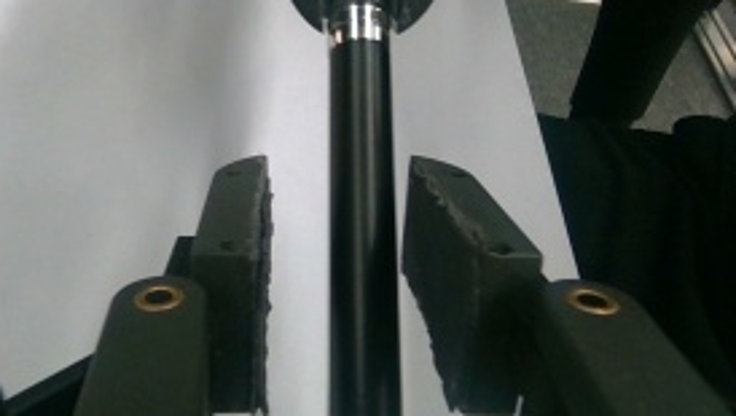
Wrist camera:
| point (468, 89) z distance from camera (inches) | 9.2 |
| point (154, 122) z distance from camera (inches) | 7.7 |
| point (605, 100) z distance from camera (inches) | 18.9 |
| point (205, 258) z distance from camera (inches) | 2.9 |
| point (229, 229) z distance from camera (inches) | 3.1 |
